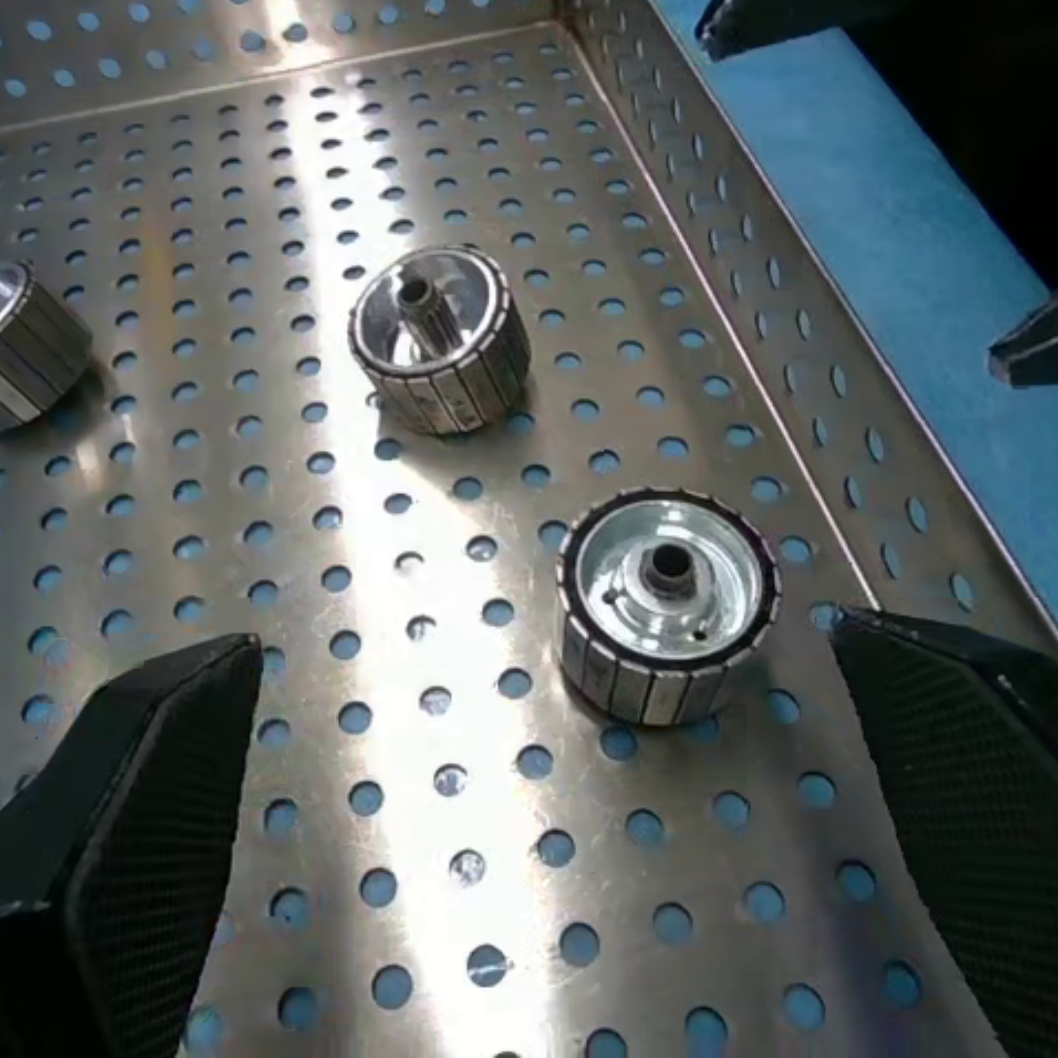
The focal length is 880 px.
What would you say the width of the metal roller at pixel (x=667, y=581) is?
Approximately 3.5cm.
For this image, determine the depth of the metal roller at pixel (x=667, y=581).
Its depth is about 14.2cm.
